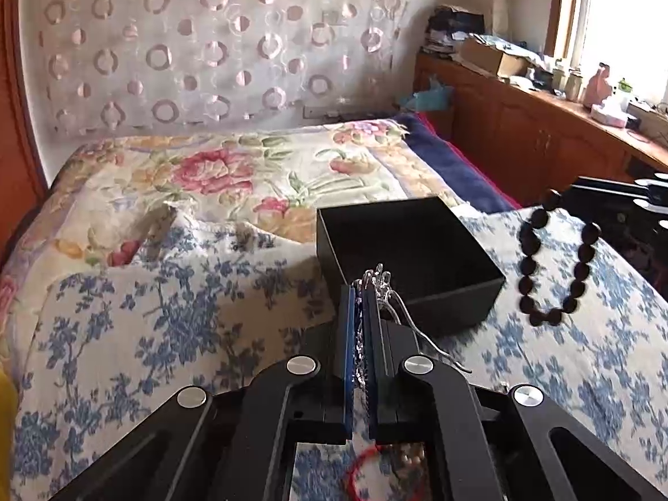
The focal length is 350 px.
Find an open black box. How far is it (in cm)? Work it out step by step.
Position in the image: (405, 260)
Opposite edges: (317, 211), (497, 296)
Apparent size = sqrt((497 - 317)^2 + (296 - 211)^2) = 199 px
Physical size: about 17.4 cm
Distance = focal length * physical size / apparent size = 350 * 17.4 / 199 = 30.6 cm
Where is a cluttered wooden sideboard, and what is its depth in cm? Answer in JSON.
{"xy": [559, 128], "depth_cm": 130.8}
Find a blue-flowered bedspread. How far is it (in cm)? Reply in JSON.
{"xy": [131, 334], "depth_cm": 24.0}
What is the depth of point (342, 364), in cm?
8.1
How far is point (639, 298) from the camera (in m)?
0.315
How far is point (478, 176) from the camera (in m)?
1.161
